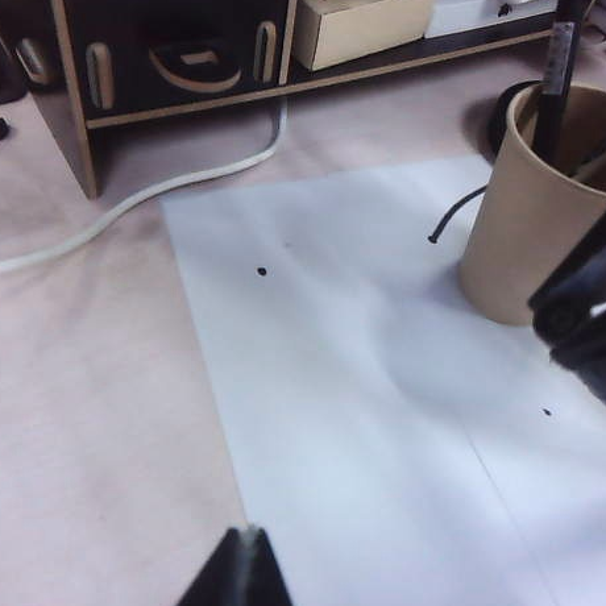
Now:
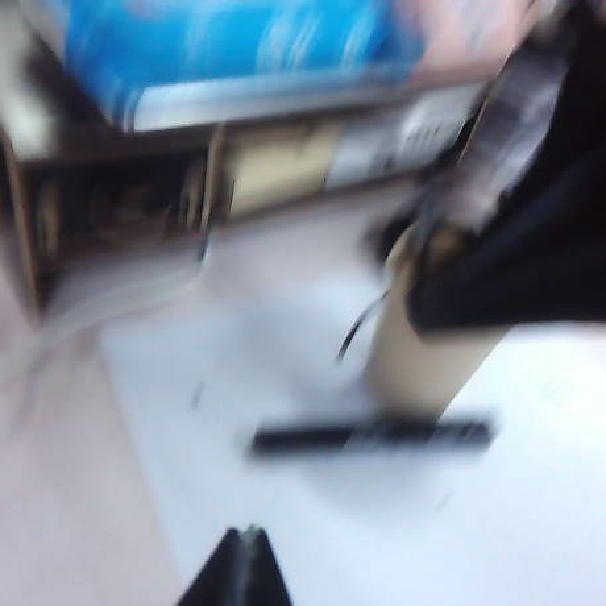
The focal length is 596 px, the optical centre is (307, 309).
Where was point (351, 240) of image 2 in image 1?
[448, 113]
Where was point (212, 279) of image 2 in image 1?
[288, 152]
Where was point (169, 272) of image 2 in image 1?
[239, 143]
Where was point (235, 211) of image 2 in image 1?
[319, 64]
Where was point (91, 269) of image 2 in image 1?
[153, 138]
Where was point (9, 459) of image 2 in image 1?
[68, 339]
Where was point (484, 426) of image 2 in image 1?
hidden
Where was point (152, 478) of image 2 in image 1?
[222, 367]
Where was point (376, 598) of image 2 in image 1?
[477, 512]
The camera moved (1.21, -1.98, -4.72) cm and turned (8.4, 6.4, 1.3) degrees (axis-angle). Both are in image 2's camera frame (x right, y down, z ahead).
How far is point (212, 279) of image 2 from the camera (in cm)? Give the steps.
In image 1: (288, 152)
Lens distortion: small
With the camera's turn undone = (288, 152) rotated by (-8.4, -6.4, -1.3) degrees = (220, 243)
Shift in y = 243 - 279 = -36 px
Pixels from centre = 243 - 309 = -66 px
Depth = (focal length × move down - pixels from centre × move ahead) / shift = (596 × (-1.98) - (-66) × (-4.72)) / (-36) = (-1180.08 - 311.52) / (-36) = -1491.6 / (-36) = 41.4 cm
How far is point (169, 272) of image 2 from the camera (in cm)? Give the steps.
In image 1: (239, 143)
Lens distortion: small
With the camera's turn undone = (239, 143) rotated by (-8.4, -6.4, -1.3) degrees = (171, 234)
Shift in y = 234 - 272 = -38 px
Pixels from centre = 234 - 309 = -75 px
Depth = (focal length × move down - pixels from centre × move ahead) / shift = (596 × (-1.98) - (-75) × (-4.72)) / (-38) = (-1180.08 - 354) / (-38) = -1534.08 / (-38) = 40.4 cm
